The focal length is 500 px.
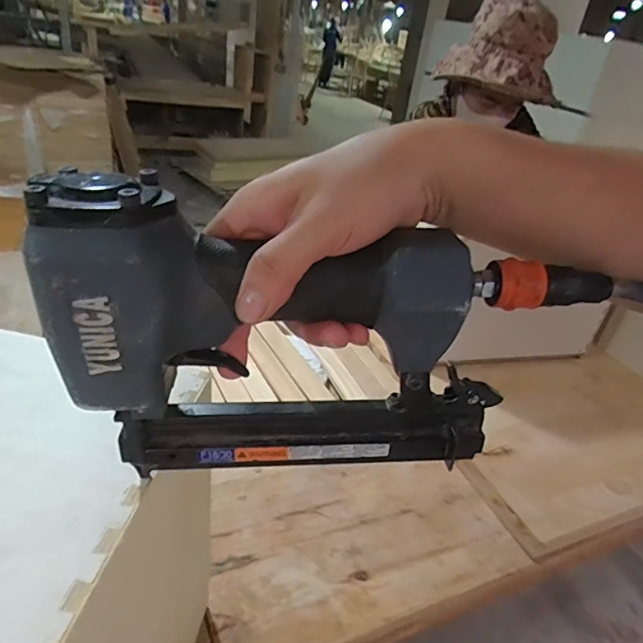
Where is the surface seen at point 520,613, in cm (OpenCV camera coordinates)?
(55.0, 81.0, 137.4)

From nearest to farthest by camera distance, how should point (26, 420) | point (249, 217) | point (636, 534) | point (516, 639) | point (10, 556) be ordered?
1. point (249, 217)
2. point (10, 556)
3. point (26, 420)
4. point (636, 534)
5. point (516, 639)

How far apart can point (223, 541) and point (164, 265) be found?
52.7cm

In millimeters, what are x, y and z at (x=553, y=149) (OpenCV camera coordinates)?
(116, -86, 249)

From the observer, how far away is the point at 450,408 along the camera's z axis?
29.1 centimetres

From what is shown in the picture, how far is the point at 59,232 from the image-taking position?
0.198m

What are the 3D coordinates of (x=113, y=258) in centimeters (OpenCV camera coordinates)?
(-8.4, -2.6, 20.1)

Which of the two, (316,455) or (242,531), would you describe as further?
(242,531)

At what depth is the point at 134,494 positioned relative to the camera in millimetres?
290

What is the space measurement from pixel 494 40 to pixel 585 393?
682mm

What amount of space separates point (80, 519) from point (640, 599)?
1.803 m

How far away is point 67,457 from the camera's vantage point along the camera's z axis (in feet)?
0.978

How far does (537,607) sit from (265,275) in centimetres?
157.6

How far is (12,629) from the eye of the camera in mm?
223

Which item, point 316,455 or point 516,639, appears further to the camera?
point 516,639

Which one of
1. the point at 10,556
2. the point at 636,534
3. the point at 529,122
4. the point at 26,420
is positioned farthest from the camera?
the point at 529,122

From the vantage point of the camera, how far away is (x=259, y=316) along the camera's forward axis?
0.219 metres

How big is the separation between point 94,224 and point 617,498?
826mm

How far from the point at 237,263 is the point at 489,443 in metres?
0.718

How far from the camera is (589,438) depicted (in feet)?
2.824

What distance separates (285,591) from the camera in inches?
23.44

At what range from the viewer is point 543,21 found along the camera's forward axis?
0.893 metres
